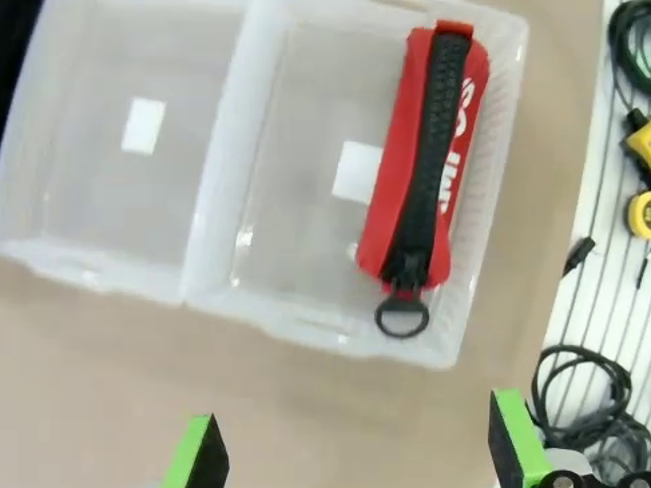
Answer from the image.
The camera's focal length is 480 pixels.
**Question:** please estimate depth for the pouch at x=424, y=165
(in cm)
**Answer:** 31.5 cm

**Question:** Now find how far the pouch at x=424, y=165 is from pixel x=431, y=149. (in cm)
**Answer:** 1.2 cm

**Question:** Estimate depth: pixel x=233, y=379. (in cm)
**Answer:** 43.8 cm

**Question:** Find the depth of pixel x=151, y=185. (in cm)
**Answer:** 43.8 cm

**Question:** Is pixel x=246, y=444 set back farther from the camera than pixel x=449, y=161?
**Answer:** yep

**Question:** Find the depth of pixel x=388, y=151. (in cm)
**Answer:** 39.6 cm

**Question:** Which one is deeper in the image, pixel x=431, y=149 or pixel x=154, y=452?
**Answer:** pixel x=154, y=452

